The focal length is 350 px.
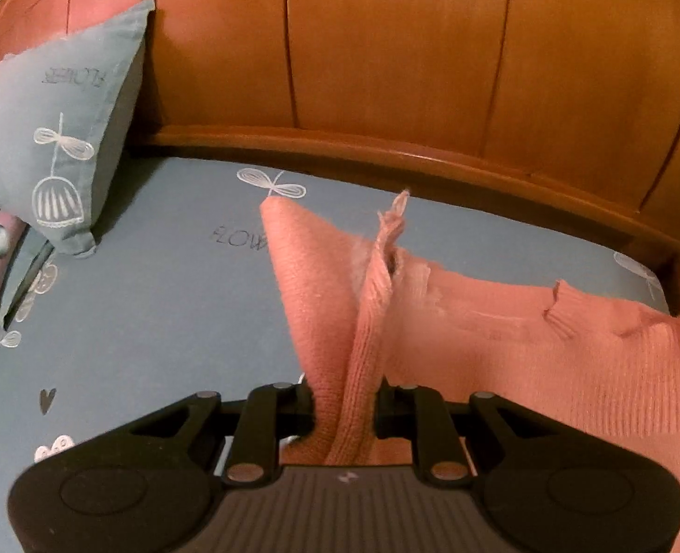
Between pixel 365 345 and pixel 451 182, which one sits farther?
pixel 451 182

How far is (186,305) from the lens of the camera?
0.347 meters

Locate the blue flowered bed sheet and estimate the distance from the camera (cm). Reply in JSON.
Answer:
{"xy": [141, 322], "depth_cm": 33.8}

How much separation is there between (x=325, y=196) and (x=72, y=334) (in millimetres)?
379

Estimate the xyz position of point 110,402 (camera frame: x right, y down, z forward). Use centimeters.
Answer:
(-23.9, 12.7, 28.6)

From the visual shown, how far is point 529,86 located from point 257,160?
0.395 m

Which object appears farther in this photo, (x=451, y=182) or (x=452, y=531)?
(x=451, y=182)

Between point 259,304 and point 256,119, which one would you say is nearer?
point 259,304

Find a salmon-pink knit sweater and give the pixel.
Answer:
(583,346)

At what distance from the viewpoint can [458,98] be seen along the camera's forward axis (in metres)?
0.352

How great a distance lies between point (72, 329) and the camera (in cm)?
33.7

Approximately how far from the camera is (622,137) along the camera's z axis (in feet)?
0.964

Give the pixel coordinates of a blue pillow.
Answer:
(58, 151)

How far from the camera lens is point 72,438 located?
0.260 m

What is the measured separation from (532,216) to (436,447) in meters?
0.434

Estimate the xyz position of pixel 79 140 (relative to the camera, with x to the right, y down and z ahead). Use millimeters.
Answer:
(-376, -200, 371)

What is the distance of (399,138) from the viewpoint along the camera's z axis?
0.415 metres

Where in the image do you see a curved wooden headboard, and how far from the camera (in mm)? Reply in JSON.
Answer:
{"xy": [397, 67], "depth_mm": 351}

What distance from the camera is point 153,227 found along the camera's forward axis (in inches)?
16.39

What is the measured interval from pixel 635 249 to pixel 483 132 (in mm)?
296

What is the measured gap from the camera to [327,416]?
0.370 ft
